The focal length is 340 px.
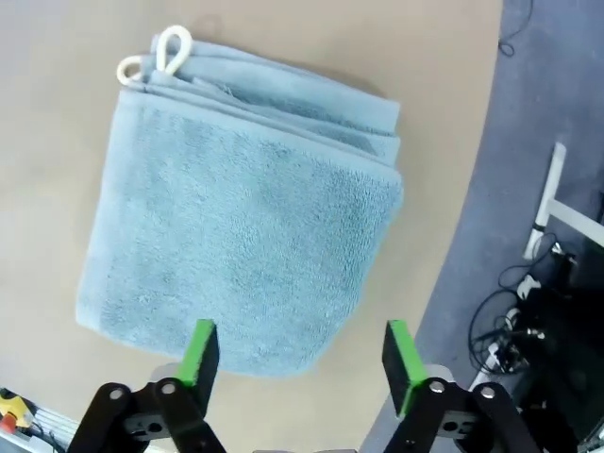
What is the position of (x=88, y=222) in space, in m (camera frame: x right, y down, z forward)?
(-0.175, -0.009, 0.240)

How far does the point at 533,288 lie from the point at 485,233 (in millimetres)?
378

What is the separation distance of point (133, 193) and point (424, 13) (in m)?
0.23

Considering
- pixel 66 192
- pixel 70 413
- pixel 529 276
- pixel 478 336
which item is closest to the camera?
pixel 66 192

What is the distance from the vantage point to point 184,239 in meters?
0.21

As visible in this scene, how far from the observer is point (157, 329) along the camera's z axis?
0.689ft

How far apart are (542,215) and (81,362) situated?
1478mm

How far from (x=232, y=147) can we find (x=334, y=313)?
0.399 feet

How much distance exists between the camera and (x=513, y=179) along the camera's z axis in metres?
1.12

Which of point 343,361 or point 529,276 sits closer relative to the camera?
point 343,361

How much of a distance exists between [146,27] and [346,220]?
190 millimetres

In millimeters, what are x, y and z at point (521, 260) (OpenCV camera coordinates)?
(927, 113, 1248)

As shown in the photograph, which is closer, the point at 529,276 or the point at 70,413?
the point at 70,413

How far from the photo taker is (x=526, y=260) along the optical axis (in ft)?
4.08

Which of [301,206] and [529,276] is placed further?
[529,276]

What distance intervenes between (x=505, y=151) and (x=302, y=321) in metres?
1.20

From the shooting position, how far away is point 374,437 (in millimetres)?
1584

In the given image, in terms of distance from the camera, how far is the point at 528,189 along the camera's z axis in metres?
1.14

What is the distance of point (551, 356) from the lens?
41.98 inches

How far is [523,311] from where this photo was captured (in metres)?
1.26

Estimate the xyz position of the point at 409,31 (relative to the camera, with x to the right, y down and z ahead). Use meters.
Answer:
(0.071, -0.136, 0.195)

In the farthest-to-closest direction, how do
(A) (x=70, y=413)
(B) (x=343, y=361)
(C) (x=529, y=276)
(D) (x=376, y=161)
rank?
(C) (x=529, y=276)
(A) (x=70, y=413)
(B) (x=343, y=361)
(D) (x=376, y=161)

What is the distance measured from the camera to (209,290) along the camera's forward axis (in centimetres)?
21.6
